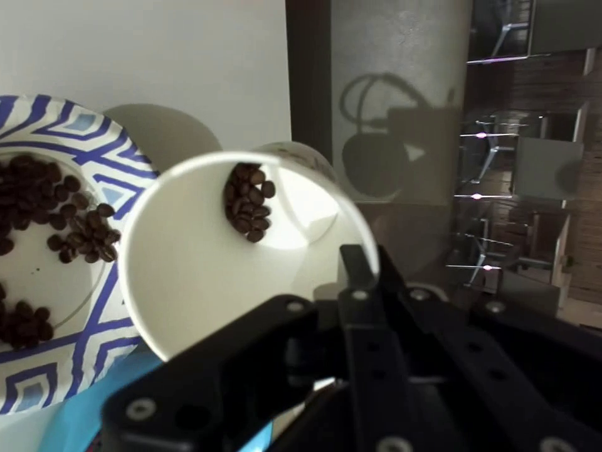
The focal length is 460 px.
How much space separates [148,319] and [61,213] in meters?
0.130

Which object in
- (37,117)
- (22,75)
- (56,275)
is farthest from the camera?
(56,275)

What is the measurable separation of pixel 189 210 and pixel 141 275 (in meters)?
0.040

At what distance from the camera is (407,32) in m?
0.549

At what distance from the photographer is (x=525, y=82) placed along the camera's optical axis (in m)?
3.086

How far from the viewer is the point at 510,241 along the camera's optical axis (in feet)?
12.080

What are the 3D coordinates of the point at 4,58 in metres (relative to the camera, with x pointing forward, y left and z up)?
(0.217, 0.145, 0.081)

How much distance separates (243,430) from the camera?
10.0cm

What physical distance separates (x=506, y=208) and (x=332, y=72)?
337.7cm

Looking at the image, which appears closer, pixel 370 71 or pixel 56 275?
pixel 56 275

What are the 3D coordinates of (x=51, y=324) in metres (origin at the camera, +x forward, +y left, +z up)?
(0.253, 0.141, -0.056)

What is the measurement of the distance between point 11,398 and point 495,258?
4314mm

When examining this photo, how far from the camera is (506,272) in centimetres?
383.6

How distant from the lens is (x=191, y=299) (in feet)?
0.594

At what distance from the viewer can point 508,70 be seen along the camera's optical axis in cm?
309.2

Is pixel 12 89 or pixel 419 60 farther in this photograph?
pixel 419 60

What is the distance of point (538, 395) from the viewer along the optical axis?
82 mm
